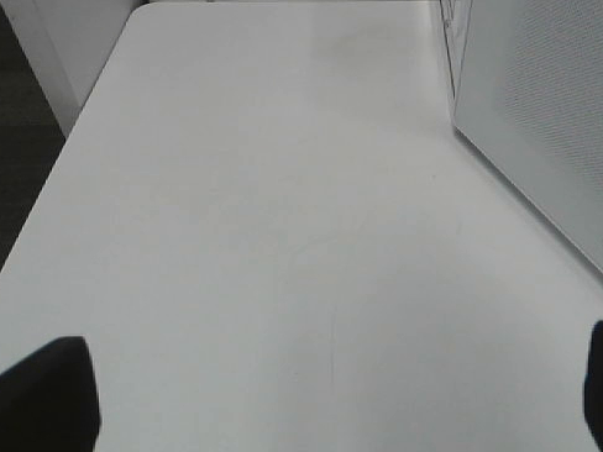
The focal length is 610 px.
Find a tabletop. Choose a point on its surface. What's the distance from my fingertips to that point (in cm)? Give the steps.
Where the fingertips would meet: at (334, 367), depth ≈ 12.1 cm
Tabletop: at (314, 248), depth ≈ 45.9 cm
Forward = object depth − fingertip depth = 45.9 − 12.1 = 33.8 cm
Right of the fingertips ≈ -1.5 cm
Down from the fingertips ≈ -0.1 cm
Total distance = √(forward² + right² + down²) = √(33.8² + (-1.5)² + (-0.1)²) = 33.8 cm
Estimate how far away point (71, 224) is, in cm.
48.1
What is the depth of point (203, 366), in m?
0.394
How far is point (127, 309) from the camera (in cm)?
42.5
